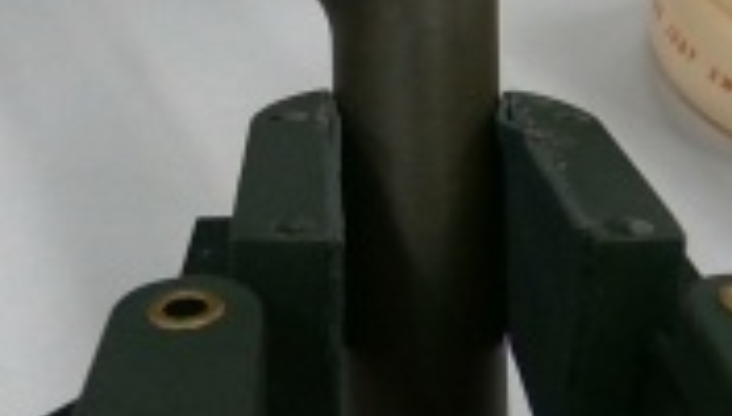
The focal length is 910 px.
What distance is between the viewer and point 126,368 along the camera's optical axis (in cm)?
6.6

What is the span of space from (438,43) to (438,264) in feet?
0.08

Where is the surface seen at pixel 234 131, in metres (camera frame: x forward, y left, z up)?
(0.248, 0.036, 0.021)

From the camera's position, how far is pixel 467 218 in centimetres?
10.1

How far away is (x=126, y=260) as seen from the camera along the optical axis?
0.21m

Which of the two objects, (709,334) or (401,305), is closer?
(709,334)

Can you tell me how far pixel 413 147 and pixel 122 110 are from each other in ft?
0.56

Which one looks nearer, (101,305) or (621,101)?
(101,305)

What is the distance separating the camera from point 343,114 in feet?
0.34

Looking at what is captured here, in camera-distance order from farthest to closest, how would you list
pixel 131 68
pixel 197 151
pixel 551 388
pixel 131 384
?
pixel 131 68
pixel 197 151
pixel 551 388
pixel 131 384

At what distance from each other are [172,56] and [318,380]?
0.21 metres

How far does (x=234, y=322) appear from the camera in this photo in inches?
2.85

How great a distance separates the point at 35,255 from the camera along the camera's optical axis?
0.22m

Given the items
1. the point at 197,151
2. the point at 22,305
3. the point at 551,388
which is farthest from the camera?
the point at 197,151

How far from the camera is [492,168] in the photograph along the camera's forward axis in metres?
0.10

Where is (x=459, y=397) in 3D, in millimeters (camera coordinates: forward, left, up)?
(99, -10, -20)

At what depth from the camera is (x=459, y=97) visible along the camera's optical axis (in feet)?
0.33

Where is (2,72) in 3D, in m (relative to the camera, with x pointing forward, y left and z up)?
(0.265, 0.108, 0.040)

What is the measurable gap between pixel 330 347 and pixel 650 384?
1.12 inches

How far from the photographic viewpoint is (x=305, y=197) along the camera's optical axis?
0.09 metres

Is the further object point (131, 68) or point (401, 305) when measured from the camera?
point (131, 68)

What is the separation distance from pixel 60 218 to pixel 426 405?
0.15m

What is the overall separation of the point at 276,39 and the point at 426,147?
0.19 metres
